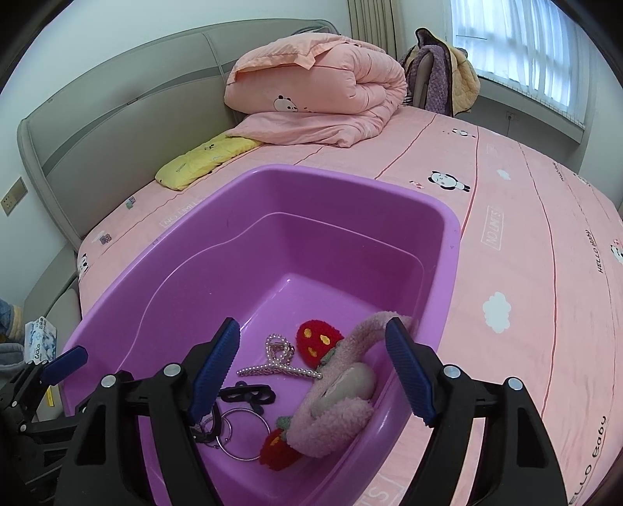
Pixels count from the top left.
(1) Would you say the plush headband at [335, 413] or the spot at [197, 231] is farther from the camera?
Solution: the spot at [197, 231]
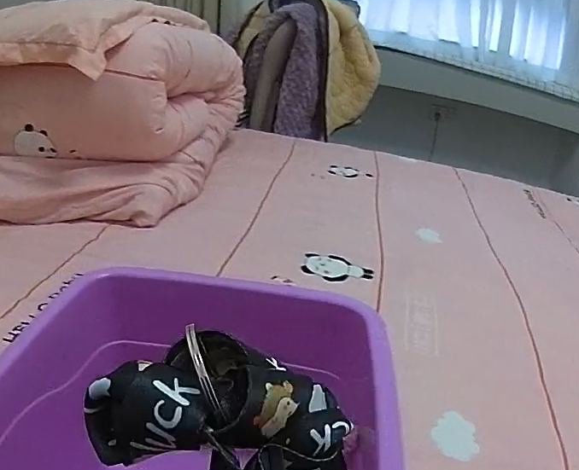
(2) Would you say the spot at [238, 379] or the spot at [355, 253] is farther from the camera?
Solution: the spot at [355, 253]
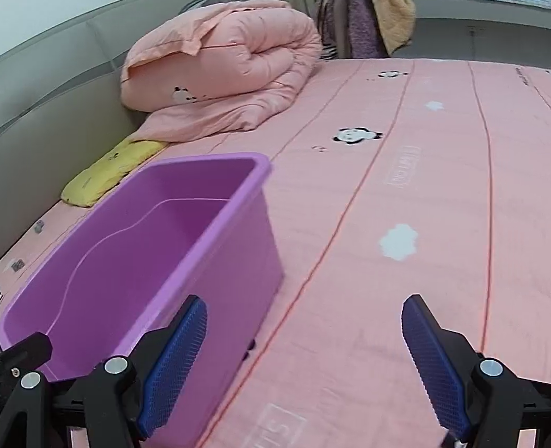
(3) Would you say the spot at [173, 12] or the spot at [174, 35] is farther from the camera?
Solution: the spot at [173, 12]
